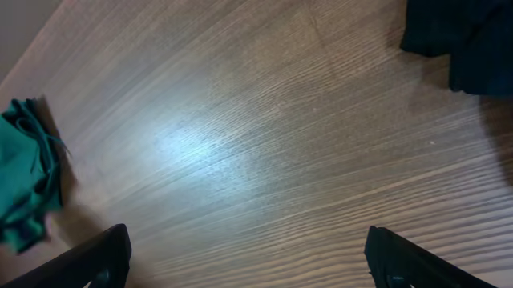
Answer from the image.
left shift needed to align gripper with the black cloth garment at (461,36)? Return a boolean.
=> False
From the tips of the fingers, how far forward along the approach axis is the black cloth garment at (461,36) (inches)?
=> 6 inches
